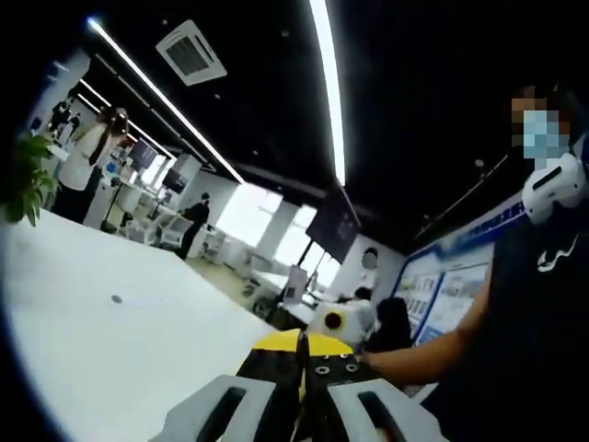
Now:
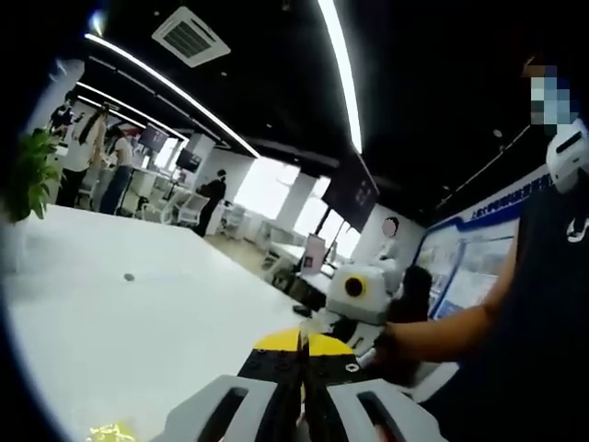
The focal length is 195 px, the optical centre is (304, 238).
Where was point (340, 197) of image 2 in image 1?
[324, 231]
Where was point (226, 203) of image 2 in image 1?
[209, 228]
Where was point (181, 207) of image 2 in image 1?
[165, 228]
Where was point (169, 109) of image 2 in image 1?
[161, 125]
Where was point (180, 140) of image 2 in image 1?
[168, 158]
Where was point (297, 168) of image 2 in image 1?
[280, 197]
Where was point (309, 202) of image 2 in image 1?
[290, 231]
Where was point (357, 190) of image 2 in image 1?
[339, 223]
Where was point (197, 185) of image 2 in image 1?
[181, 207]
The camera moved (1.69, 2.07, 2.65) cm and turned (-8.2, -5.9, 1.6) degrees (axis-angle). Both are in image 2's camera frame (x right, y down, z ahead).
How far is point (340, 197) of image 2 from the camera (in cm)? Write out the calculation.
Match in image 1: (324, 231)
Lens distortion: small
Without the rotation = (324, 231) rotated by (8.2, 5.9, -1.6) degrees = (344, 201)
Shift in x = 344 − 340 = 4 px, too small to triangulate
Depth ≈ 100.7 cm
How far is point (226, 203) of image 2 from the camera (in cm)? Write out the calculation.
Match in image 1: (209, 228)
Lens distortion: too large to triangulate
Depth ≈ 411.9 cm
